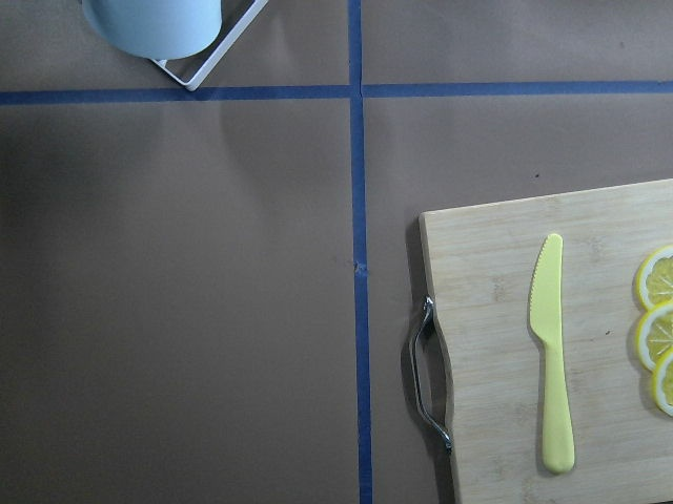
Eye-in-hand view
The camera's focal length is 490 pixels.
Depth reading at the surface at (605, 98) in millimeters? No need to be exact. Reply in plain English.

Relative to the camera, the surface at (605, 98) sits at a depth of 372 mm.

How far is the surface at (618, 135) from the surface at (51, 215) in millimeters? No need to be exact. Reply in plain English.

The direct distance between the surface at (618, 135) and the surface at (51, 215) works out to 430 mm.

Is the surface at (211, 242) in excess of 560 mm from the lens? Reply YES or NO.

NO

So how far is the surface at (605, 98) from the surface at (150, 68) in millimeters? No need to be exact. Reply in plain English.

distance from the surface at (605, 98) to the surface at (150, 68) is roughly 343 mm

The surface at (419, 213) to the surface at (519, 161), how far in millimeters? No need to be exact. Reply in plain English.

The direct distance between the surface at (419, 213) and the surface at (519, 161) works out to 87 mm.

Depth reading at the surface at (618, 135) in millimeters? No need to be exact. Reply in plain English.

The range from the camera to the surface at (618, 135) is 372 mm.

